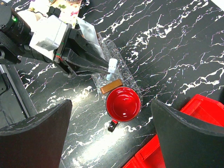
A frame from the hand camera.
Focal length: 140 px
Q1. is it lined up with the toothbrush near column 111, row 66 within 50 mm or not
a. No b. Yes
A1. a.

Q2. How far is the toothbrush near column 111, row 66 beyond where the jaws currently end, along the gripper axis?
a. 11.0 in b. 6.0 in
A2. b.

